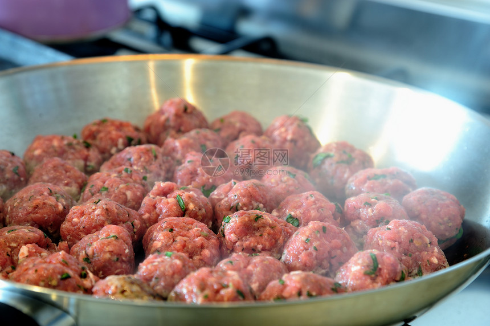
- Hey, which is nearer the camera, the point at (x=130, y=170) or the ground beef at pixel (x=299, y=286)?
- The ground beef at pixel (x=299, y=286)
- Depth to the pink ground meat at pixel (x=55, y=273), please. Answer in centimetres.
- ~35.0 centimetres
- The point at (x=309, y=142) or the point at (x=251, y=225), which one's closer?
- The point at (x=251, y=225)
